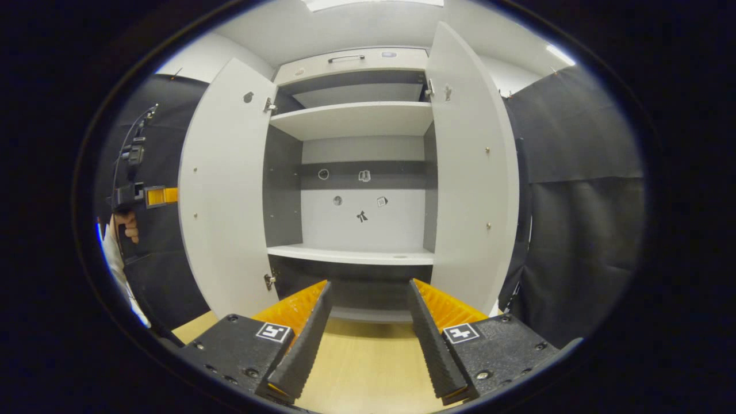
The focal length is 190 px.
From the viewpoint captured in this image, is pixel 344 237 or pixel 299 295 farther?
pixel 344 237

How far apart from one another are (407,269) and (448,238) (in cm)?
41.4

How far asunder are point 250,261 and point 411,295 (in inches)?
17.69

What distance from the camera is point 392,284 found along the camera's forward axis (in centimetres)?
69.9

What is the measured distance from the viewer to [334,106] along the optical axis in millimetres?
395

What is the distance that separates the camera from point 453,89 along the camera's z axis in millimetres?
217

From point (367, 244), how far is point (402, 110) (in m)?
0.555

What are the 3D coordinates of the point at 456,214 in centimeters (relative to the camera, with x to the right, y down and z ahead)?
(14.6, 0.5, 28.7)

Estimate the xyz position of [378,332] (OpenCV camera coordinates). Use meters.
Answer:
(0.034, 0.499, 0.540)

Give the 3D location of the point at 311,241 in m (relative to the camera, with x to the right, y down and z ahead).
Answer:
(-0.246, 0.144, 0.747)

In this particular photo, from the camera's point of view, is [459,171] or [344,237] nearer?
[459,171]

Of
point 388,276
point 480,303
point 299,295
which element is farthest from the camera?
point 388,276

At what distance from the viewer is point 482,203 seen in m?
0.192

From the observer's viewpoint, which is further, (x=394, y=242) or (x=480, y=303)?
(x=394, y=242)

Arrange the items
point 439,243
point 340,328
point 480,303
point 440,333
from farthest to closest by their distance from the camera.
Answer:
point 340,328 > point 439,243 > point 480,303 > point 440,333

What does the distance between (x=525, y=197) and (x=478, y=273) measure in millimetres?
1022

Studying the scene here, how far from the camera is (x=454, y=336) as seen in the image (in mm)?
62

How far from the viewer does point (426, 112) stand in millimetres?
409

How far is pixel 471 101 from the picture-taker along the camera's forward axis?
174 mm

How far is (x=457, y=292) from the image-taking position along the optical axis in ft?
0.800

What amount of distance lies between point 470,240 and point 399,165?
49.7cm

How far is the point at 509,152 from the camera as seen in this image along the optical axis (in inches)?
5.12

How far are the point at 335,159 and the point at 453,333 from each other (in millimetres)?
712
